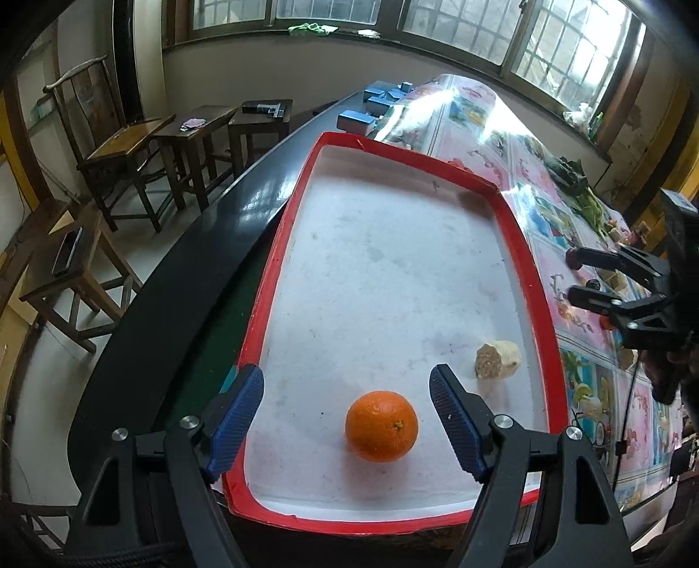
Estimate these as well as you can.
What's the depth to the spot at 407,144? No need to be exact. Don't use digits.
eleven inches
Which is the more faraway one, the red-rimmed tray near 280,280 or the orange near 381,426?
the red-rimmed tray
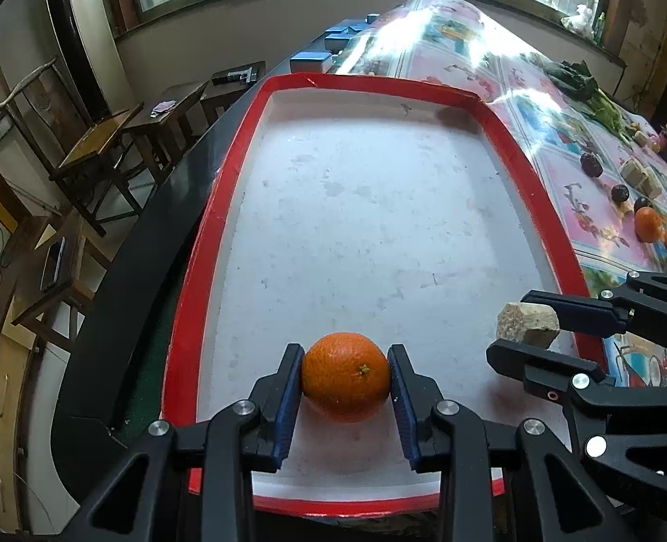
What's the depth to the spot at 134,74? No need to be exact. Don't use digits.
forty-five inches
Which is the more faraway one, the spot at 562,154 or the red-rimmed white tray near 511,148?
the spot at 562,154
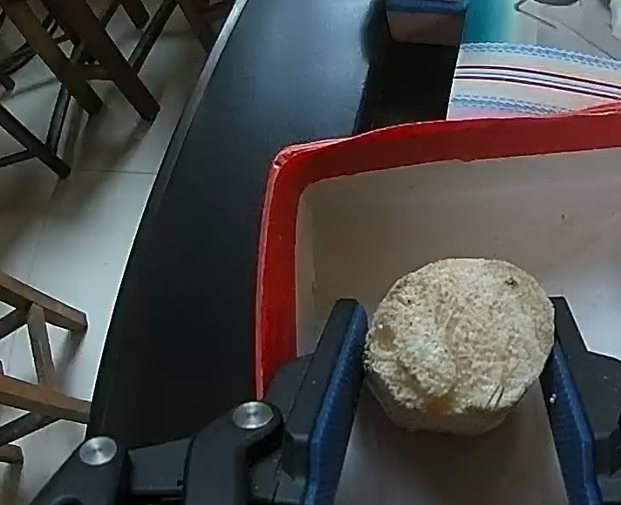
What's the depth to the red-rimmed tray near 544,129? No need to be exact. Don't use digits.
four inches
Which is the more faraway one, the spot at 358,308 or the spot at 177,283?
the spot at 177,283
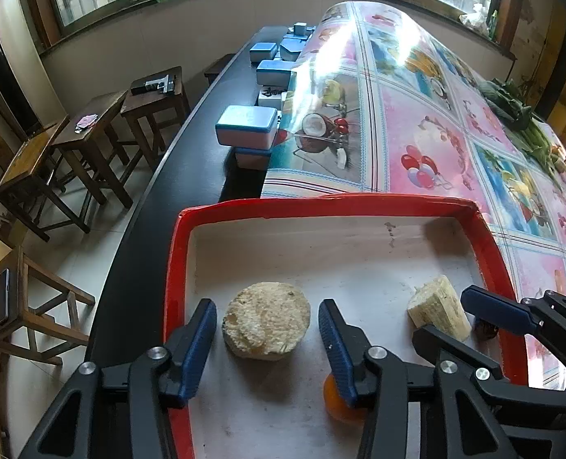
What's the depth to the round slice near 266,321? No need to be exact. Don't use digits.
four inches
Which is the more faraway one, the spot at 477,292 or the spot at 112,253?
the spot at 112,253
